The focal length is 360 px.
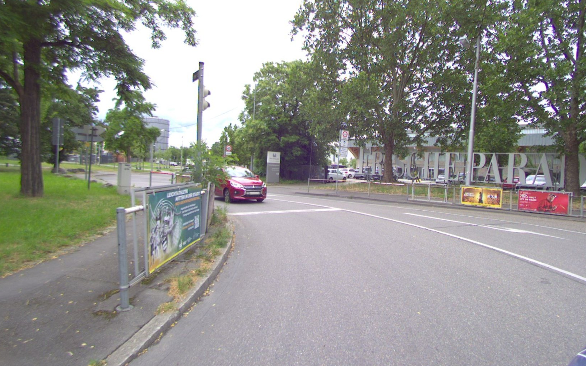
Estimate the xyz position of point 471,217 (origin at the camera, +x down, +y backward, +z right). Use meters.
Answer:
(1.07, -11.16, 5.67)

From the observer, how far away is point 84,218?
6983mm

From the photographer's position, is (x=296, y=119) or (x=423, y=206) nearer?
(x=423, y=206)

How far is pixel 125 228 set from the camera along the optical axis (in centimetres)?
352

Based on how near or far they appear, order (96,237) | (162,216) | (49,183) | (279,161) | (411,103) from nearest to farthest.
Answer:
1. (162,216)
2. (96,237)
3. (49,183)
4. (411,103)
5. (279,161)

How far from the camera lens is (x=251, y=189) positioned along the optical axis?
14.1 metres

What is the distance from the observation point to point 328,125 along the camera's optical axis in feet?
101

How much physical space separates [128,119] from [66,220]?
55.2 m

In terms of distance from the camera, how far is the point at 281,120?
35.6m

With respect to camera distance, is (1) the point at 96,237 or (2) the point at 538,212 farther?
(2) the point at 538,212

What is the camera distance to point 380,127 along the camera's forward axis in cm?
2916

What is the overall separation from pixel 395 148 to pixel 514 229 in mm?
17161

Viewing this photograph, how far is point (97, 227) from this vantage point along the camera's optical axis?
271 inches

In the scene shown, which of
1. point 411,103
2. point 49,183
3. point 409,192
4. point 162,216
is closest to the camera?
point 162,216

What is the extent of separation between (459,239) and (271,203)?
7.75 meters

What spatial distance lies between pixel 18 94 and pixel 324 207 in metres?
9.66

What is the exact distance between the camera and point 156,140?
61.3 m

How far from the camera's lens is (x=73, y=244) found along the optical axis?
5685 millimetres

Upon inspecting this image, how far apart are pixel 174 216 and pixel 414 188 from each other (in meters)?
21.0

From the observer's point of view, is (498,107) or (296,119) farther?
(296,119)

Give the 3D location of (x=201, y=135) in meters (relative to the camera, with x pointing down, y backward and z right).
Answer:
(-1.03, -8.09, -2.05)

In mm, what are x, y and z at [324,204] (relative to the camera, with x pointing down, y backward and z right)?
(806, -13973, 1244)

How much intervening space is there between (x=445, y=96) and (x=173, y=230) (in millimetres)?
27306
